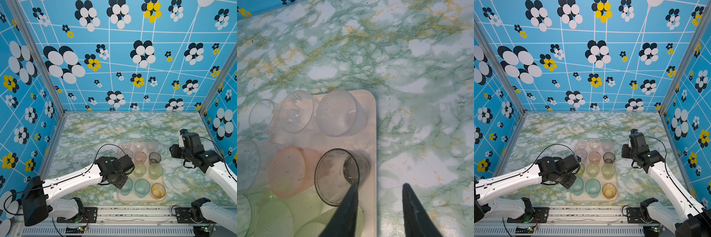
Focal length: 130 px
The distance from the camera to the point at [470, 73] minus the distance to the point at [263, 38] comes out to -0.267 m.
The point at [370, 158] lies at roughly 0.262 m from the camera.
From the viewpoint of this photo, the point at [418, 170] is 0.226 m away.
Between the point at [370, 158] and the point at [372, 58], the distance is 0.211 m.
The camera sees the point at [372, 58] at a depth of 0.308 m.
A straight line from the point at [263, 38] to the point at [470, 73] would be 0.596 m long.
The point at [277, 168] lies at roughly 0.247 m from the camera.
